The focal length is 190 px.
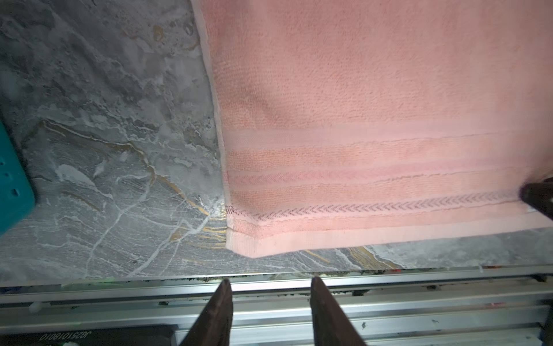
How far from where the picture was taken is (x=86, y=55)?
0.131 m

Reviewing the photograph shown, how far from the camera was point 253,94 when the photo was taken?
0.463ft

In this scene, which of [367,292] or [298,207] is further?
[367,292]

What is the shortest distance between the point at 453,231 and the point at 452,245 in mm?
14

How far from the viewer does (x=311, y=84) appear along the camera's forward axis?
0.139 m

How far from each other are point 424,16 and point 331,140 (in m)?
0.097

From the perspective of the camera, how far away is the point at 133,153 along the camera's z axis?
5.82 inches

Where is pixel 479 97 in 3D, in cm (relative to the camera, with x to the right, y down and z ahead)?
(15.7, -5.7, 14.6)

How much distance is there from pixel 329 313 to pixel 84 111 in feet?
0.631

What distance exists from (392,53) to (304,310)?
22.0cm

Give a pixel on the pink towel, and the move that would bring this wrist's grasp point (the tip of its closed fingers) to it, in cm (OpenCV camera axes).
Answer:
[359, 89], offset (6.5, -11.1, 4.7)

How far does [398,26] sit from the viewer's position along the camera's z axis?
0.433ft

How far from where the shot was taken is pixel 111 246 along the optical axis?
0.165m

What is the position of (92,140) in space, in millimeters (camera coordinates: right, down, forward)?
(-133, -26, 144)

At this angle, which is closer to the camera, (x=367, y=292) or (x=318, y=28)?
(x=318, y=28)

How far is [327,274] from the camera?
0.619 feet

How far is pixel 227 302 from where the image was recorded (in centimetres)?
8.3
